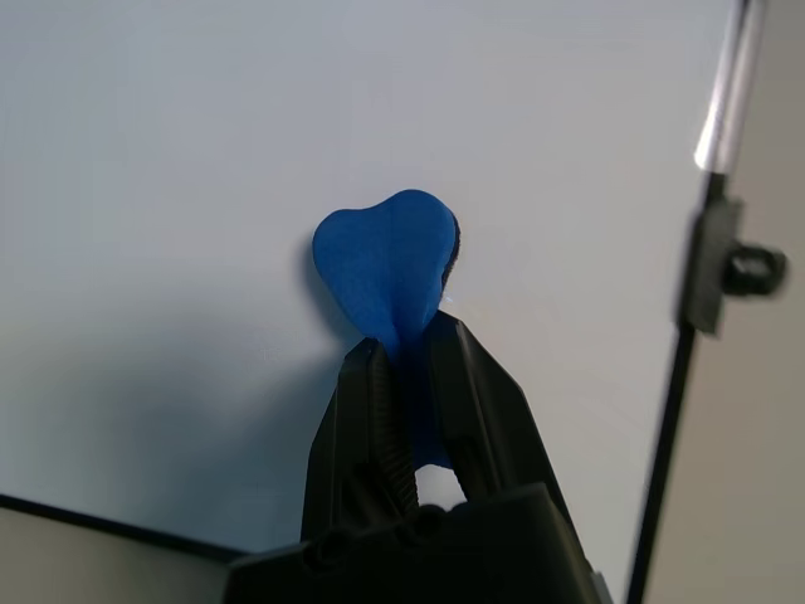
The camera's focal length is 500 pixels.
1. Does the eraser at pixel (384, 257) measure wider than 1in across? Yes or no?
Yes
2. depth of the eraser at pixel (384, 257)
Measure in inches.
5.1in
